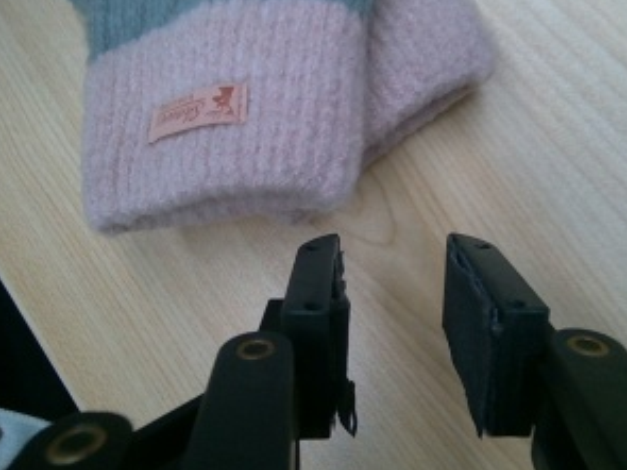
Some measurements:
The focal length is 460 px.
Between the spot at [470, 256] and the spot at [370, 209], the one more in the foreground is the spot at [470, 256].
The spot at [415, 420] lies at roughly 13 cm from the camera.
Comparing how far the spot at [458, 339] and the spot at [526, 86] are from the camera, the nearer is the spot at [458, 339].
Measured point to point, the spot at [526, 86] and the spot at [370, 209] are 6 cm apart.
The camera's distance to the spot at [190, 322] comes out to 15 cm.
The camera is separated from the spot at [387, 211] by 14 cm.
